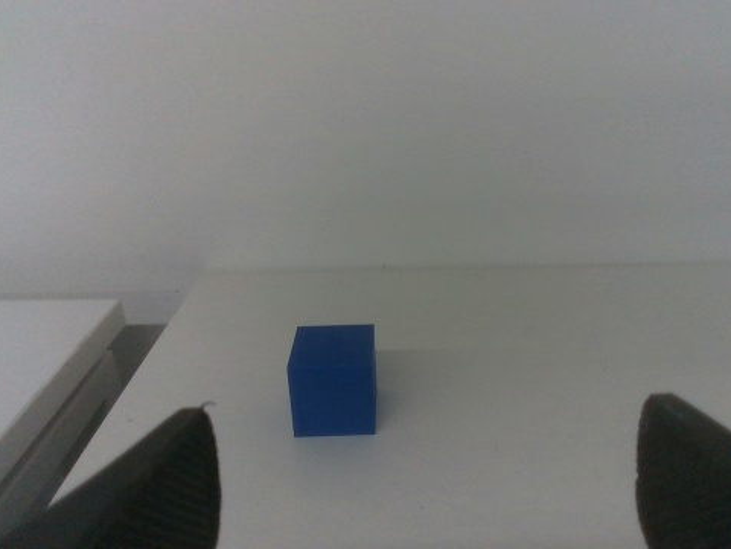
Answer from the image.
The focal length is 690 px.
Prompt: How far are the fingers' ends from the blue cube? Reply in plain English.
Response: Right now, the blue cube is 0.30 m from the gripper tips.

